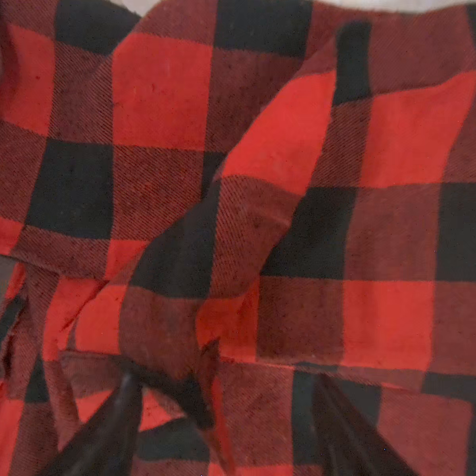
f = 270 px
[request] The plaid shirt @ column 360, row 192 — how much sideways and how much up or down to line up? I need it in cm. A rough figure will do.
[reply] Right 6 centimeters and up 5 centimeters
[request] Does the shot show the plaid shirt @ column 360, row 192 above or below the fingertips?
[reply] Above
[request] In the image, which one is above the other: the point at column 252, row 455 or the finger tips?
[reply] The finger tips
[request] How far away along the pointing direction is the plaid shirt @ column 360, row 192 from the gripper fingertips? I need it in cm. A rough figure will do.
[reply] About 5 centimeters
